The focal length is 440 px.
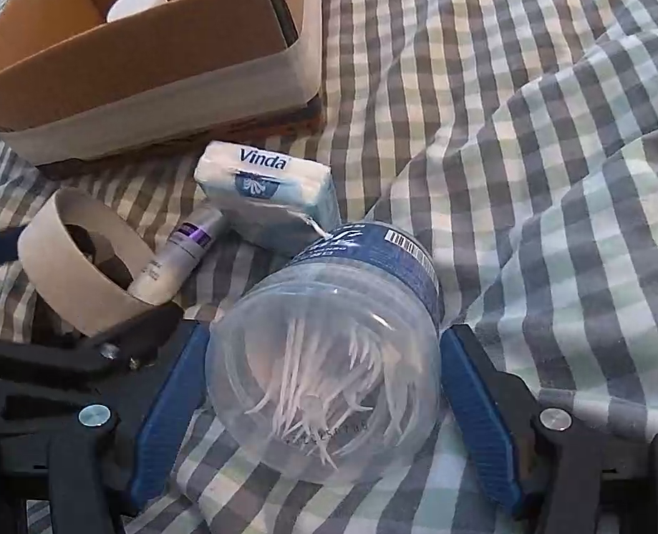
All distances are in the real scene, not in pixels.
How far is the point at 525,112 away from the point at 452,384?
13.6cm

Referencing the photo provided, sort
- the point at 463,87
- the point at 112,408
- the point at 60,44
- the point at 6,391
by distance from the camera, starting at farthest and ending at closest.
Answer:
the point at 463,87
the point at 60,44
the point at 6,391
the point at 112,408

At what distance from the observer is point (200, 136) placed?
0.248 meters

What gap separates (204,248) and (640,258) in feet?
0.627

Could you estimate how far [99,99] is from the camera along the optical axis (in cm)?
20.3

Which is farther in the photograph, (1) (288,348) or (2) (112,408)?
(1) (288,348)

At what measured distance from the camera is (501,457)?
74mm

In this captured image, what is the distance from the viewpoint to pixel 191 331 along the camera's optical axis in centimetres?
10.8

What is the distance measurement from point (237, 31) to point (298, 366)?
149mm

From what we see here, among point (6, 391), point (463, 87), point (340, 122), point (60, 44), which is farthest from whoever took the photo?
point (340, 122)

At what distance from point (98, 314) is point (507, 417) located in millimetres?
159

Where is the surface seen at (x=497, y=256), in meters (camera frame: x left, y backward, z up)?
(-0.062, -0.154, 0.003)

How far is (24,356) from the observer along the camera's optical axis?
0.124 metres

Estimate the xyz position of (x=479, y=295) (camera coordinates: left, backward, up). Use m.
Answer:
(-0.052, -0.147, -0.011)

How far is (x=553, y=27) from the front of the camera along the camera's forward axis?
19.5 cm

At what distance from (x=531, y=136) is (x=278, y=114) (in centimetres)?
13.6

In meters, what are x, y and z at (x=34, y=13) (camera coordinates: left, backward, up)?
(0.231, -0.242, 0.188)

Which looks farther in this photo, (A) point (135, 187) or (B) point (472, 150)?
(A) point (135, 187)

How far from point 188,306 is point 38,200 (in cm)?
16.5

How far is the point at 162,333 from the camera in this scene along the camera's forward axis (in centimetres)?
17.1

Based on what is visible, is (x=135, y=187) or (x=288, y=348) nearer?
(x=288, y=348)

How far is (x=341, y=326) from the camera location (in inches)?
4.15

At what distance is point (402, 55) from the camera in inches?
9.26
